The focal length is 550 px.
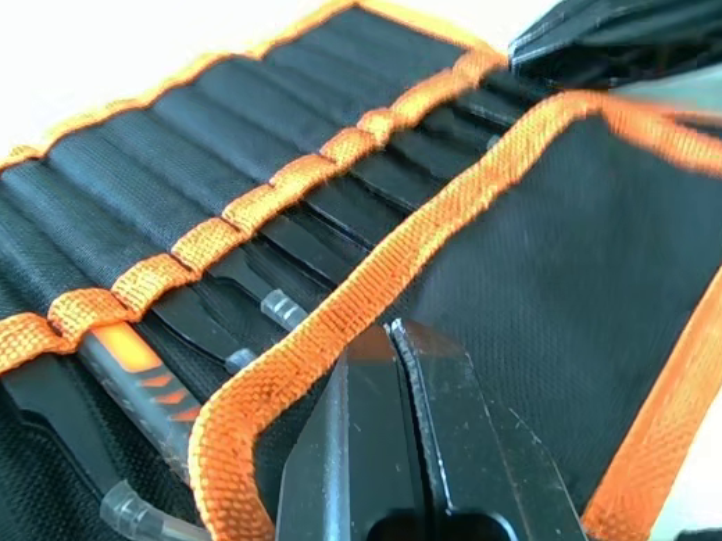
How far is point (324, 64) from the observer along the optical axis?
181mm

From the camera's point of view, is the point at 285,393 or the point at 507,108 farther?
the point at 507,108

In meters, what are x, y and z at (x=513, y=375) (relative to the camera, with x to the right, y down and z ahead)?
(0.029, 0.020, 0.103)

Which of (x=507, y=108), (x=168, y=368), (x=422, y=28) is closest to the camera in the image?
(x=168, y=368)

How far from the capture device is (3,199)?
0.425 ft

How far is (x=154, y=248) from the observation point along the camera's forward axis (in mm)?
119

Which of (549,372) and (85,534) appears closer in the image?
(85,534)

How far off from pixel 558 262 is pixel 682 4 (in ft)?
0.295

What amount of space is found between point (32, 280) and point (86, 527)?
0.052m

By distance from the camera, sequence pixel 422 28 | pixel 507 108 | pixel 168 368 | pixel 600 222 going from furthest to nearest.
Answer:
pixel 422 28 → pixel 507 108 → pixel 600 222 → pixel 168 368

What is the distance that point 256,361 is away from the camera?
9.7cm

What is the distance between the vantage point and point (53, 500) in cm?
8.1

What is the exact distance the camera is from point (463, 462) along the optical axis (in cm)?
6.0

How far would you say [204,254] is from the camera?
0.387ft

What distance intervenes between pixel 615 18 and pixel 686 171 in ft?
0.157

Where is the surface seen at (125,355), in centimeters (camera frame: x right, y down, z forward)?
(-4.3, 1.6, 9.7)

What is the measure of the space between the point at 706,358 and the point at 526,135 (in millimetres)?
71

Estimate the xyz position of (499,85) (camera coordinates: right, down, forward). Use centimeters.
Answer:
(4.3, -5.7, 17.2)

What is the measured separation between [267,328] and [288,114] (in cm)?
7.4

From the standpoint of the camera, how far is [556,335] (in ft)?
0.363

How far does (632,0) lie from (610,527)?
0.457ft

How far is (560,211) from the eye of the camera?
0.133 metres

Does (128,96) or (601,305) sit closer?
(601,305)
